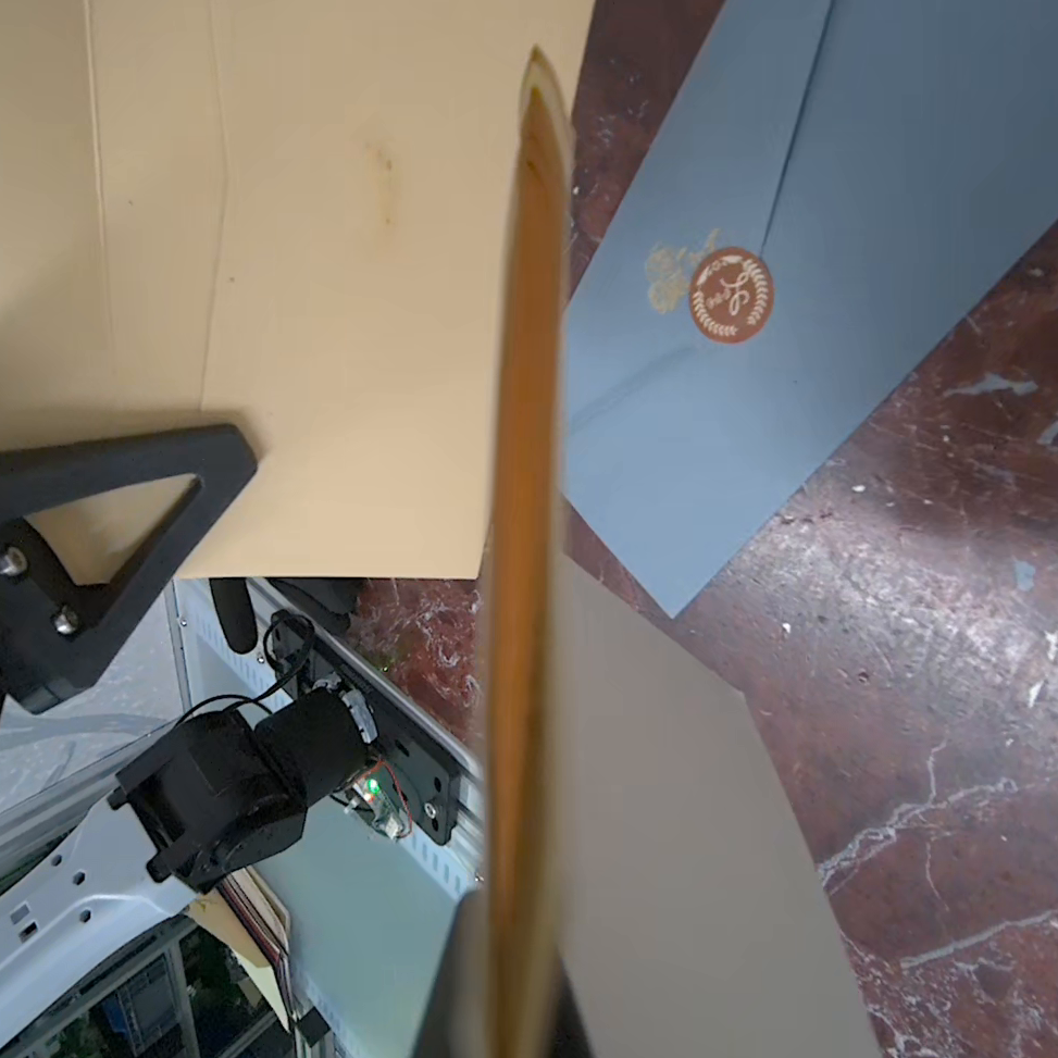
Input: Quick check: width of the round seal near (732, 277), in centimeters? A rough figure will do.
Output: I'd say 3cm.
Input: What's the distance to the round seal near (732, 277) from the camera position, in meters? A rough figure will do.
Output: Maybe 0.25m.
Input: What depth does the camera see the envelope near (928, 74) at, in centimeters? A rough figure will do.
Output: Maybe 20cm.
